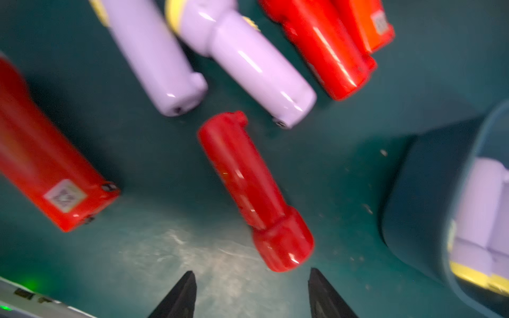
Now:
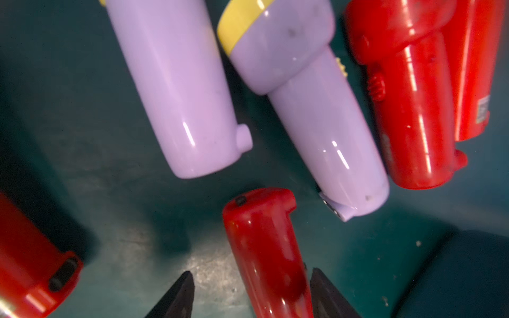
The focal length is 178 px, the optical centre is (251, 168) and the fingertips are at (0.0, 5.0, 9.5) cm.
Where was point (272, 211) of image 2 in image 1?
[228, 121]
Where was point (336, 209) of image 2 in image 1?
[281, 120]
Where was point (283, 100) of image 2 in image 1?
[216, 48]
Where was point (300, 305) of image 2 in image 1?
[269, 192]
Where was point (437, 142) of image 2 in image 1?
[343, 51]
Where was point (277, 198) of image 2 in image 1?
[229, 116]
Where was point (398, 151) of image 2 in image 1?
[321, 71]
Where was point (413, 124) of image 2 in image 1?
[318, 43]
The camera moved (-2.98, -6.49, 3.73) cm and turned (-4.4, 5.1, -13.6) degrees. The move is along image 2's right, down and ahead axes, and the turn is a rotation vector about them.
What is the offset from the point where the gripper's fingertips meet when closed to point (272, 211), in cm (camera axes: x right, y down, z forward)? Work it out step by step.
Match in image 1: (228, 121)
Lens distortion: small
Without the rotation = (228, 121) rotated by (4.4, -5.1, 13.6) degrees = (225, 99)
Shift in y = 99 - 211 = -112 px
Pixels from centre = 99 - 168 = -69 px
Depth = (focal length × move down - pixels from centre × move ahead) / shift = (178 × (-6.49) - (-69) × 3.73) / (-112) = (-1155.22 - (-257.37)) / (-112) = -897.85 / (-112) = 8.0 cm
Right of the camera ≈ 0.9 cm
Down from the camera ≈ 1.8 cm
Offset = (right, down, depth) - fingertips = (0.9, 1.8, 8.0) - (0.0, 5.0, 9.5) = (0.9, -3.2, -1.5) cm
Between the fingers? no
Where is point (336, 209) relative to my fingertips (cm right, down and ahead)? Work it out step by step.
Match in image 1: (281, 120)
Lens distortion: small
Without the rotation = (281, 120) rotated by (4.4, -5.1, 13.6) degrees = (278, 113)
Shift in y = 113 - 209 = -96 px
Pixels from centre = 113 - 168 = -55 px
Depth = (focal length × move down - pixels from centre × move ahead) / shift = (178 × (-6.49) - (-55) × 3.73) / (-96) = (-1155.22 - (-205.15)) / (-96) = -950.07 / (-96) = 9.9 cm
Right of the camera ≈ 4.7 cm
Down from the camera ≈ 2.1 cm
Offset = (right, down, depth) - fingertips = (4.7, 2.1, 9.9) - (0.0, 5.0, 9.5) = (4.7, -2.9, 0.4) cm
Between the fingers? no
